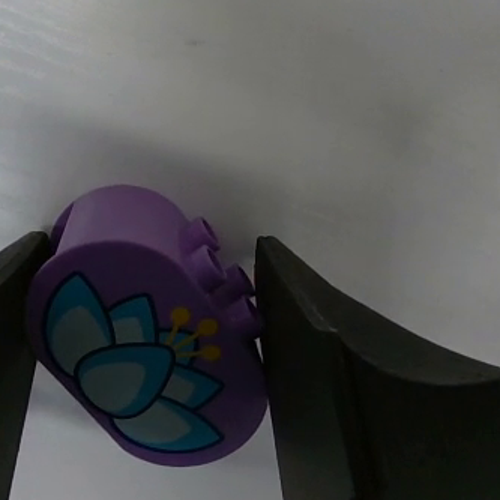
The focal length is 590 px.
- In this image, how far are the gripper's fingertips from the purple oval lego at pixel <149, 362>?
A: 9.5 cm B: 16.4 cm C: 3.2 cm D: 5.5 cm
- C
